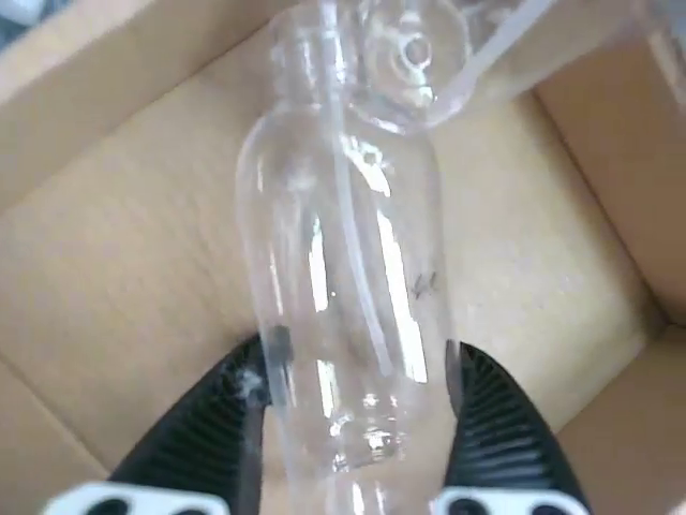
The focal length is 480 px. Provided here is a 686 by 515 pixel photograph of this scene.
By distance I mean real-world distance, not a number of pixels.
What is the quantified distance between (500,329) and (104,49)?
116mm

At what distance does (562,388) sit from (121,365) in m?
0.123

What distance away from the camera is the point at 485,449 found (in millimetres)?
86

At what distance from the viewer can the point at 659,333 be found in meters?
0.152

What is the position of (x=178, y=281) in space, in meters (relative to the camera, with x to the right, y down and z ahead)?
(-0.043, 0.006, 0.118)

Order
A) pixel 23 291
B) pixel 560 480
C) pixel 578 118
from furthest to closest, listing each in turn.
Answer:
pixel 578 118 → pixel 23 291 → pixel 560 480

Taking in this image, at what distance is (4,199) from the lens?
102 millimetres

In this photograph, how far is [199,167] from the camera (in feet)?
0.383

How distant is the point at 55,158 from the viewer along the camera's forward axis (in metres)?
0.102

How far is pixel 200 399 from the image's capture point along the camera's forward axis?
95 millimetres

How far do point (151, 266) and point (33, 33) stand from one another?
0.057 meters

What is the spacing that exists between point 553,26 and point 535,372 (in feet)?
0.308

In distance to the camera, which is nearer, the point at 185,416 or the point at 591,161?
the point at 185,416

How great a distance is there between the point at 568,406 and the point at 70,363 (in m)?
0.137

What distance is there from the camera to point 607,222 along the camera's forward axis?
0.144 meters

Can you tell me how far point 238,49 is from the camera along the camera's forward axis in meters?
0.116

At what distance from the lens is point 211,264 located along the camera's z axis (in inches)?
4.70

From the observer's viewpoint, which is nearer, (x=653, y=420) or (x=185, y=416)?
(x=185, y=416)

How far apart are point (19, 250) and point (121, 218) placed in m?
0.023

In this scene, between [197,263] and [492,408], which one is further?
[197,263]

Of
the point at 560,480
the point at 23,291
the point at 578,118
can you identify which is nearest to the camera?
the point at 560,480

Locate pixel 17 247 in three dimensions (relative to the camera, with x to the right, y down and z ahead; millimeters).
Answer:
(-76, -2, 109)

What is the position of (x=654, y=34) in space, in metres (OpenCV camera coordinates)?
(0.062, -0.046, 0.100)
